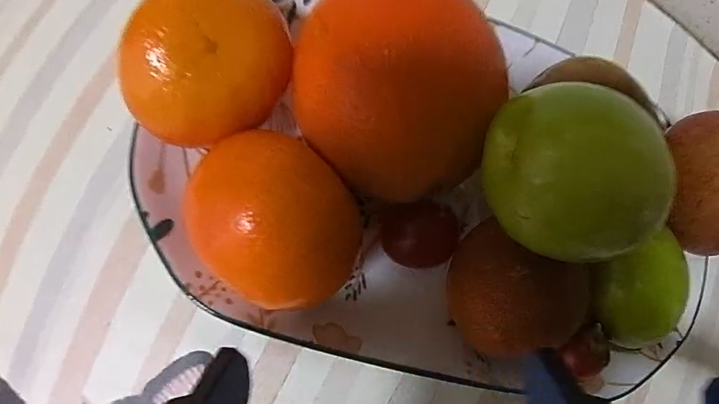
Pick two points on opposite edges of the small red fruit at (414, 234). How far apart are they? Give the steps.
Actual size ≈ 3.0 cm
Edges: (380, 234), (459, 234)
Apparent size = 459 − 380 = 79 px
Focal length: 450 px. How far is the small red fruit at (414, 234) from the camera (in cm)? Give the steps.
Depth = focal length × actual size / apparent size = 450 × 3.0 / 79 = 17.1 cm
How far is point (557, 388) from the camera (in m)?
0.096
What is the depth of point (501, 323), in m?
0.145
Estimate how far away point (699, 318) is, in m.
0.220
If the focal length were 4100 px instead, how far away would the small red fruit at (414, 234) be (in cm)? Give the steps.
Depth = focal length × actual size / apparent size = 4100 × 3.0 / 79 = 155.7 cm
